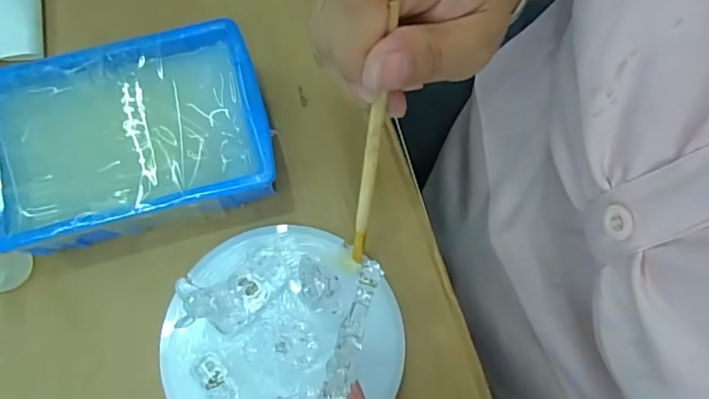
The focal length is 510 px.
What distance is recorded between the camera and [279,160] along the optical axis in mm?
314

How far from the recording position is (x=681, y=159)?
0.624 ft

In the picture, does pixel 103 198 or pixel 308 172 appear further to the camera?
pixel 308 172

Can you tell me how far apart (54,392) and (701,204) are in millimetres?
322

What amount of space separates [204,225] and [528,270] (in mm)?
207

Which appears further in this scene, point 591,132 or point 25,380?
point 25,380

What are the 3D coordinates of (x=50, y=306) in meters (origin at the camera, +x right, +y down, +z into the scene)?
(-0.172, 0.060, 0.287)

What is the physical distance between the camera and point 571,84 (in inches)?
9.12

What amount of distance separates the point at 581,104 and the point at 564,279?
129 millimetres

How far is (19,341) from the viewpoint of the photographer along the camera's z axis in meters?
0.28

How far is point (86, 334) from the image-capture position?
28.7cm

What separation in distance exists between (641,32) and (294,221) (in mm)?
195

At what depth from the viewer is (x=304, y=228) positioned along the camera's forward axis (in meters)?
0.30

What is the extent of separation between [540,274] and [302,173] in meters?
0.16

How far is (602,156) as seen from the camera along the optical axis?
0.22m

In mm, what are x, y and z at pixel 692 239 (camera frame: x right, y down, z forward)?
(126, 15, 191)

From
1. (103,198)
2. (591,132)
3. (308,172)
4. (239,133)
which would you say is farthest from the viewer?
(308,172)

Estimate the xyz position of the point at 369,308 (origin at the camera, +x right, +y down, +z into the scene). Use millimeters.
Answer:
(8, 59, 278)

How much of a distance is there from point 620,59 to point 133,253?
266 mm

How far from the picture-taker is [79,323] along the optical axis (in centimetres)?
28.7

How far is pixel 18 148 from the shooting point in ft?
0.84

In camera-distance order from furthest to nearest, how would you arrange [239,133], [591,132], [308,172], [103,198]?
[308,172], [239,133], [103,198], [591,132]

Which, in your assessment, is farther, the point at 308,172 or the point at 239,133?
the point at 308,172
